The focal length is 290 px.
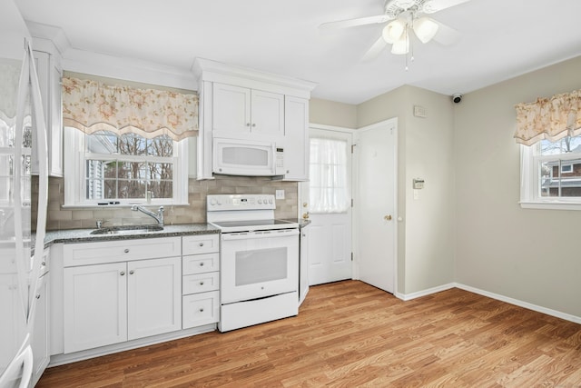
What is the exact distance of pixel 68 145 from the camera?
8.24 ft

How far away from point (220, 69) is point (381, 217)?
2.47m

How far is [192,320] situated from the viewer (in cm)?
240

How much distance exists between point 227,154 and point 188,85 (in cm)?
85

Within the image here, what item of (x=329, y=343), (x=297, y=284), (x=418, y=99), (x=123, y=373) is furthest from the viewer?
(x=418, y=99)

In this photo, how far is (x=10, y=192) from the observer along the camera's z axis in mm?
659

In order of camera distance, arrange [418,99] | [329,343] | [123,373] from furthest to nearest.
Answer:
1. [418,99]
2. [329,343]
3. [123,373]

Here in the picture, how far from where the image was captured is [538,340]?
2.35 metres

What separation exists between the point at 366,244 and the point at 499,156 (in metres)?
1.81

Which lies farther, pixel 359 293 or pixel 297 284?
pixel 359 293

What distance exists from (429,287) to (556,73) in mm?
2524

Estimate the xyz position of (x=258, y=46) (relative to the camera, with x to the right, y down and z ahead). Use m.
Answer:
(-0.27, -1.25, 2.45)

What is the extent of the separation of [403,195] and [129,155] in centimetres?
291

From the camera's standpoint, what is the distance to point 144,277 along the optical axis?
2.23 metres

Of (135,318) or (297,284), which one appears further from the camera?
(297,284)

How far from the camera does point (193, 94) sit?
295 centimetres

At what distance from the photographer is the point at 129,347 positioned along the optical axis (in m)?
2.24

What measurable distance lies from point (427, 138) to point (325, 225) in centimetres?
162

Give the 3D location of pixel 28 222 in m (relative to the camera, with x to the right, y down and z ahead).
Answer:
(-0.75, 0.08, 0.83)

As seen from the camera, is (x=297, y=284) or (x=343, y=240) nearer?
(x=297, y=284)

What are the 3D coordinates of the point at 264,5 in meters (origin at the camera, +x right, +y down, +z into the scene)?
(-0.17, -1.26, 1.93)

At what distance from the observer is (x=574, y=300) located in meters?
2.64

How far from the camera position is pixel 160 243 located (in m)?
2.28
